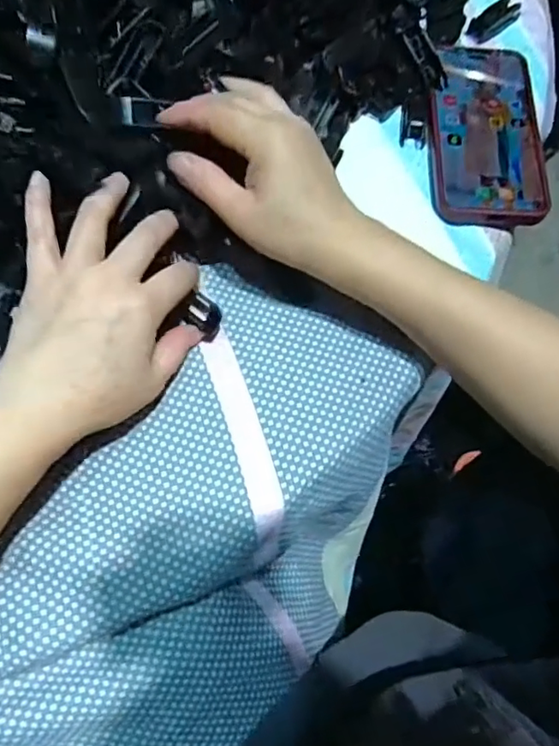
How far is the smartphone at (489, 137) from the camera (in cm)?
39.9
